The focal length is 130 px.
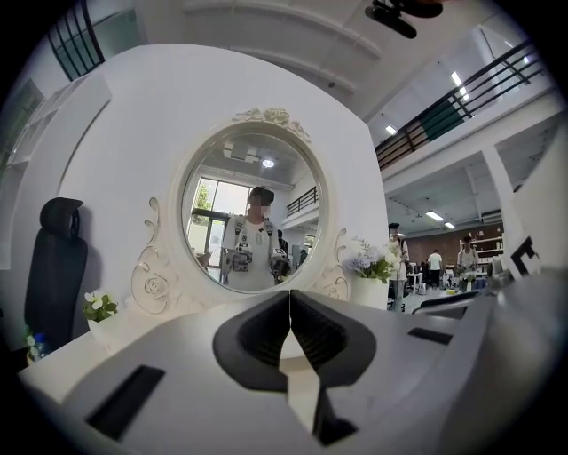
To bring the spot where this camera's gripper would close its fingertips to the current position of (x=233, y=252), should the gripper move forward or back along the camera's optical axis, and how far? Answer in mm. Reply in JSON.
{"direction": "forward", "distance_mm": 252}

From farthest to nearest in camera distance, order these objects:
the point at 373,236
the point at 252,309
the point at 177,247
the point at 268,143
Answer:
the point at 373,236, the point at 268,143, the point at 177,247, the point at 252,309

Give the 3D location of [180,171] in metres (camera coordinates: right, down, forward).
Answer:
(-0.291, -0.152, 0.298)

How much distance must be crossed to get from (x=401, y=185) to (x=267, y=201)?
287.7cm

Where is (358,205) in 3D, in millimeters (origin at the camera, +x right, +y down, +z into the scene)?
(309, -89, 538)

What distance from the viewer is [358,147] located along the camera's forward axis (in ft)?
2.105

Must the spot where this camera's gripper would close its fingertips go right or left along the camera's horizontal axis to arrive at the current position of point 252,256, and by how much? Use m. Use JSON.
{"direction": "left", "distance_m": 0.106}

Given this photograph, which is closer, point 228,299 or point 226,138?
point 228,299

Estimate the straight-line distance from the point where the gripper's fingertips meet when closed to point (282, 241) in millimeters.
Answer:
306

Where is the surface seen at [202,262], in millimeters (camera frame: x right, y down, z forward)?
(-227, 99, 323)

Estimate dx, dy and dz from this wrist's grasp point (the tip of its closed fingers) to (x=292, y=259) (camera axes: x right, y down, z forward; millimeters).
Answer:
(10, 51, 299)

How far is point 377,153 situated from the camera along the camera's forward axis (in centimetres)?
264.3

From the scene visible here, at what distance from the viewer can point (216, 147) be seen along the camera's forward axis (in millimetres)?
387

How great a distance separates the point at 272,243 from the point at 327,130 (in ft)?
1.929

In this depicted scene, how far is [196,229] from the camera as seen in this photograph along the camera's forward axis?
33.3 cm

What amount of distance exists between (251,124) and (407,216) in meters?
5.214

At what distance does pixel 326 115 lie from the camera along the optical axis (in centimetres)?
58.0

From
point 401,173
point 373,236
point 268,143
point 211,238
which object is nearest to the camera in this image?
point 211,238

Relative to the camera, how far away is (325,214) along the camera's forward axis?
460mm

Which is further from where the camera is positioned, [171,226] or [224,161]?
[224,161]

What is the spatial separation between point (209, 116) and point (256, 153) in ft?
0.713

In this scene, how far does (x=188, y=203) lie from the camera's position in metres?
0.333

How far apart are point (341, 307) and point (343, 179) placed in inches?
21.73

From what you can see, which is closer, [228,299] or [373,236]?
[228,299]

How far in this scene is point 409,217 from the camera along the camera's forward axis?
11.832ft

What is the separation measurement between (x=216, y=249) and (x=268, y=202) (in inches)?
8.42

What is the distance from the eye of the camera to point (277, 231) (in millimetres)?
417
